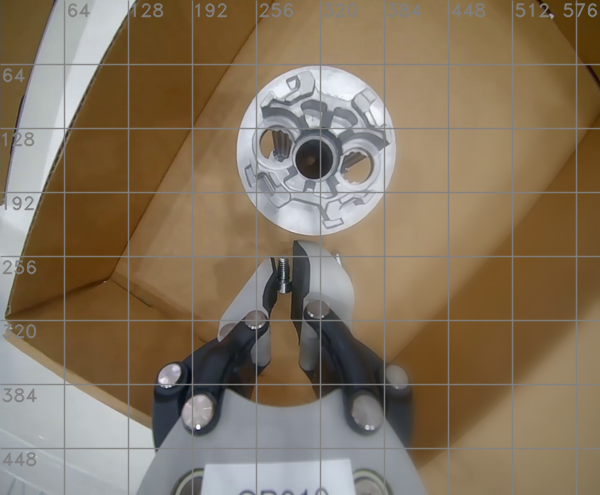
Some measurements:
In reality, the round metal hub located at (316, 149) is 5.8 cm wide.
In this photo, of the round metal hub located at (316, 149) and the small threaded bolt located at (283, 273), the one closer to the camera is the round metal hub.
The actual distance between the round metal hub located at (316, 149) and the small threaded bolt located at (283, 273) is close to 6.7 cm.
